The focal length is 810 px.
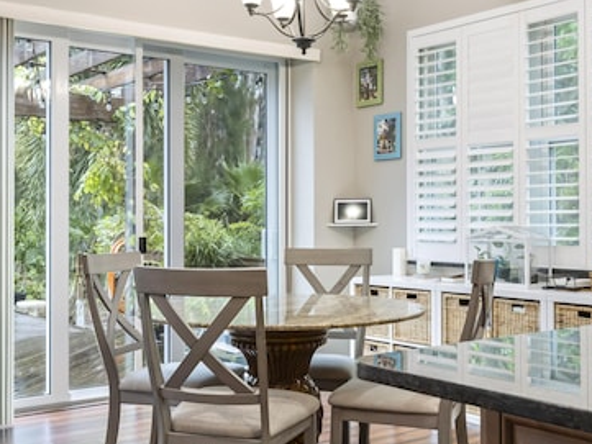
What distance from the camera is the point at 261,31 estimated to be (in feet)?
18.0

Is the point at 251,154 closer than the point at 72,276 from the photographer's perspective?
No

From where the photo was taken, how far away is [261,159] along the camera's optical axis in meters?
5.85

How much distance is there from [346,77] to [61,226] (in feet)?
7.74

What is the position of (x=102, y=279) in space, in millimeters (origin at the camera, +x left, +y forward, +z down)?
(1191, 4977, 354)

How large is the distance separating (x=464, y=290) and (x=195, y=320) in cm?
206

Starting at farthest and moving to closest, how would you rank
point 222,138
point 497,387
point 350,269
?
point 222,138
point 350,269
point 497,387

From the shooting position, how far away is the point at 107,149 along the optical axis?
5020 millimetres

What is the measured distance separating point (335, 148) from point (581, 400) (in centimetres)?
485

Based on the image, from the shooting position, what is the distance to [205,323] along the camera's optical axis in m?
2.94

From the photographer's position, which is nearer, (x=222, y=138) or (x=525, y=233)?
(x=525, y=233)

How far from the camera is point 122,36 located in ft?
16.2

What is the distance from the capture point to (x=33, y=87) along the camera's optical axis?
187 inches

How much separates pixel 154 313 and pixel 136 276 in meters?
0.47

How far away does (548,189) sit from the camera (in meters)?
4.61

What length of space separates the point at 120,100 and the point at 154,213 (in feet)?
2.44

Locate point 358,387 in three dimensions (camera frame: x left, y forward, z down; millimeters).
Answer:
(-242, 3128, 644)

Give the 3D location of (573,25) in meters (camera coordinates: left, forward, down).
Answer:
(-1.53, 4.51, -1.08)

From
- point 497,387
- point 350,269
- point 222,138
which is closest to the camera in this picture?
point 497,387

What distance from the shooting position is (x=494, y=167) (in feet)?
16.1

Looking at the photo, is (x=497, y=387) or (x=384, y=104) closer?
(x=497, y=387)

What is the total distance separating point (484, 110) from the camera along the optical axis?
495 centimetres

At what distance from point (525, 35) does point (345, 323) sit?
8.47 feet
